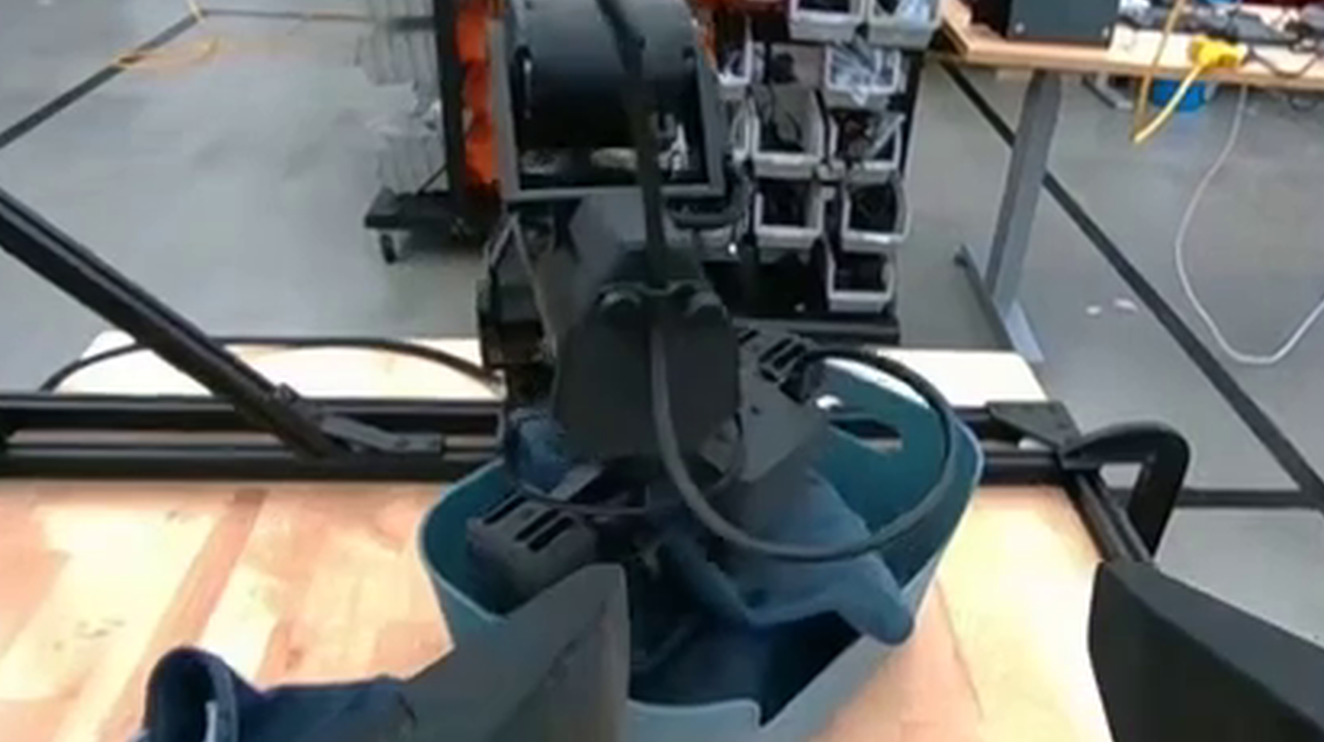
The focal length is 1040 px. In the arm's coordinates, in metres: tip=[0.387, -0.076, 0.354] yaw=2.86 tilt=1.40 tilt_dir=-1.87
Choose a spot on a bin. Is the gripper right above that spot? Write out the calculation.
Bin: pixel (689, 650)
Spot straight below the gripper: below the image
Offset right in the image ≈ -0.024 m
Offset up in the image ≈ 0.273 m
Image right, in the arm's axes = (cos(yaw), sin(yaw)) = (cos(2.86), sin(2.86)) = (-0.961, 0.278)
Image up, in the arm's axes = (-sin(yaw), cos(yaw)) = (-0.278, -0.961)
Move = offset right * image right + offset up * image up = -0.024 * (-0.961, 0.278) + 0.273 * (-0.278, -0.961) = (-0.053, -0.269) m
Target = tip + move = (0.387, -0.076) + (-0.053, -0.269) = (0.334, -0.345) m
Length of the move = sqrt((-0.053)^2 + (-0.269)^2) = 0.274 m
Lined up (within 0.02 m)? 0.274 >= 0.02, so no
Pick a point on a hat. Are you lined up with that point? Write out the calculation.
Hat: pixel (207, 733)
Spot straight below the gripper: below the image
Offset right in the image ≈ -0.224 m
Offset up in the image ≈ 0.225 m
Image right, in the arm's axes = (cos(yaw), sin(yaw)) = (cos(2.86), sin(2.86)) = (-0.961, 0.278)
Image up, in the arm's axes = (-sin(yaw), cos(yaw)) = (-0.278, -0.961)
Move = offset right * image right + offset up * image up = -0.224 * (-0.961, 0.278) + 0.225 * (-0.278, -0.961) = (0.153, -0.278) m
Target = tip + move = (0.387, -0.076) + (0.153, -0.278) = (0.540, -0.354) m
Length of the move = sqrt(0.153^2 + (-0.278)^2) = 0.317 m
Lined up (within 0.02 m)? 0.317 >= 0.02, so no
